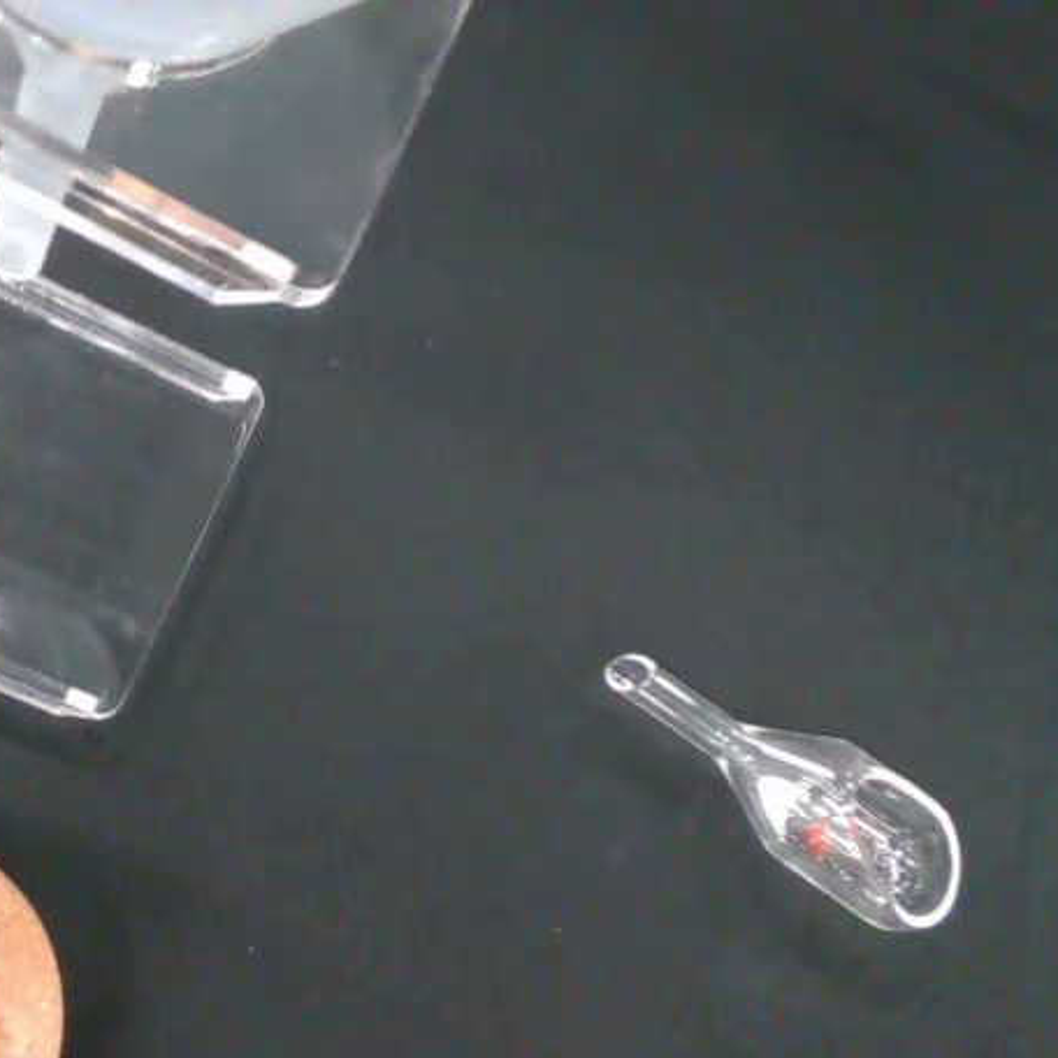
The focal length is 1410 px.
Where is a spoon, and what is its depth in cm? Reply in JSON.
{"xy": [803, 806], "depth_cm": 37.6}
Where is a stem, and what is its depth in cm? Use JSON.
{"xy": [29, 175], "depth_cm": 17.1}
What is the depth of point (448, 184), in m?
0.409
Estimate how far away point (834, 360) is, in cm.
43.9
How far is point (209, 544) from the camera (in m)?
0.350
